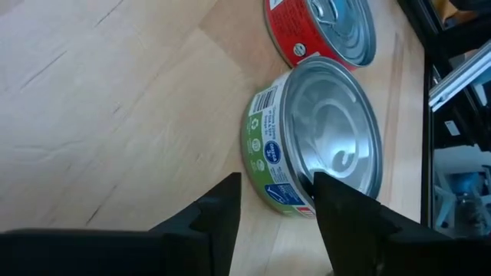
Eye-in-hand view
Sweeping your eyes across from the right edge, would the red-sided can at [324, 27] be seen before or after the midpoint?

before

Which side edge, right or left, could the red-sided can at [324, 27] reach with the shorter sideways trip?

right

